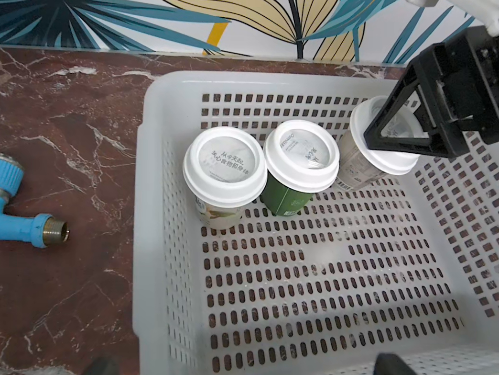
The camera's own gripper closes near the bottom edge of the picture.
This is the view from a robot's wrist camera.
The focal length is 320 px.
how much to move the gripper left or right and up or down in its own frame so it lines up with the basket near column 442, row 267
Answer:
Right: 0.21 meters and down: 0.14 meters
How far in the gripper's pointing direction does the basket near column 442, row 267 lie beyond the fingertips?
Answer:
0.21 meters
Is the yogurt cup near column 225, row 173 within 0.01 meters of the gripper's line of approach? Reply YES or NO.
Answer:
NO
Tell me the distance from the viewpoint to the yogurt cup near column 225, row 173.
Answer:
0.27 meters
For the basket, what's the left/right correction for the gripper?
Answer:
Right: 0.21 meters
